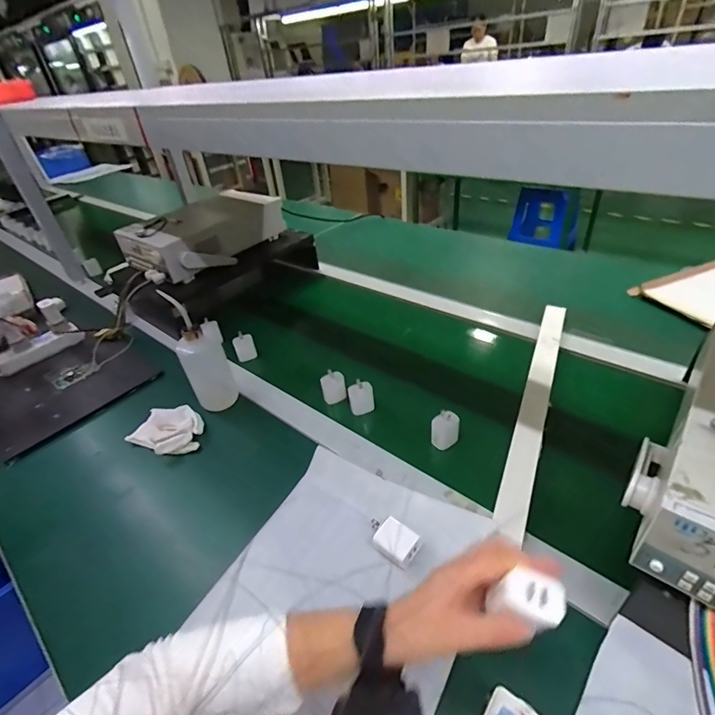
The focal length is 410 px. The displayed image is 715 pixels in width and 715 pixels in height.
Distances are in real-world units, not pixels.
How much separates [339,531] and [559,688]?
273mm

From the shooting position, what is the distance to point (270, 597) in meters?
0.487

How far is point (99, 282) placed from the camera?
1200 mm

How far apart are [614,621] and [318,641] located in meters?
0.292

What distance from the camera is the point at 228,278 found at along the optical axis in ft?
3.310

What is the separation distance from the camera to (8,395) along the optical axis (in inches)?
31.07

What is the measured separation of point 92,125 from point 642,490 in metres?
0.963

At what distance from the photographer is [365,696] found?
0.325 meters

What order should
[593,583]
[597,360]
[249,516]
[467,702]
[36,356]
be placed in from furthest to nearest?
1. [36,356]
2. [597,360]
3. [249,516]
4. [593,583]
5. [467,702]

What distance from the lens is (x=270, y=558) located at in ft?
1.681

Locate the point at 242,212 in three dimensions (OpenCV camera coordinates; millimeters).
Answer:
(-281, -352, 991)

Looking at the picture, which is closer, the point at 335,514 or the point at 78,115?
the point at 335,514

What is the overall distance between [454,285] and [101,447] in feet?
4.255

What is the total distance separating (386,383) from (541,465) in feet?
1.103

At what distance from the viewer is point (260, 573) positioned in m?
0.502

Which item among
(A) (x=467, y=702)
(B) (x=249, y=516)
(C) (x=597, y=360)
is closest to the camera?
(A) (x=467, y=702)

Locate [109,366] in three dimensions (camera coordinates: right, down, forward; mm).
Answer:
(-521, 20, 856)

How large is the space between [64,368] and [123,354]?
0.390 feet

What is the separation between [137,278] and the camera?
0.950 metres

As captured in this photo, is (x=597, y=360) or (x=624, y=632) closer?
(x=624, y=632)

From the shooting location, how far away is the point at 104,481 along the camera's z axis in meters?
0.655

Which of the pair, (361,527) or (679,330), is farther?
(679,330)

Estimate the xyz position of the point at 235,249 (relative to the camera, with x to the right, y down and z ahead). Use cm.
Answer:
(-30.3, -26.9, 101.2)
